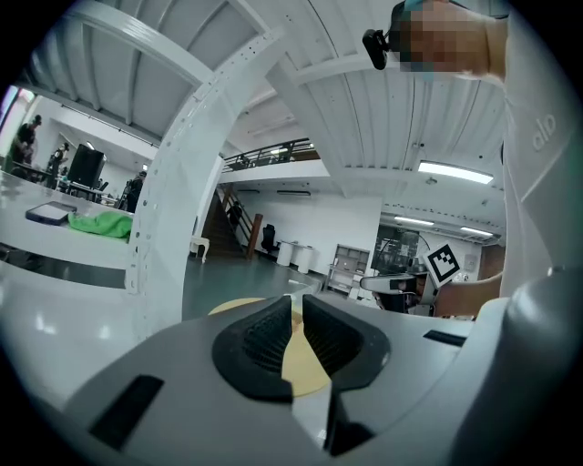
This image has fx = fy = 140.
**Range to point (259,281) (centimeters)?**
230.7

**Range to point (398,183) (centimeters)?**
269.6

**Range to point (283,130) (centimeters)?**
424.3

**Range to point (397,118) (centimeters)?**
123.6

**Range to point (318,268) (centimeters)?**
387.5

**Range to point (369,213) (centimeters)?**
358.7

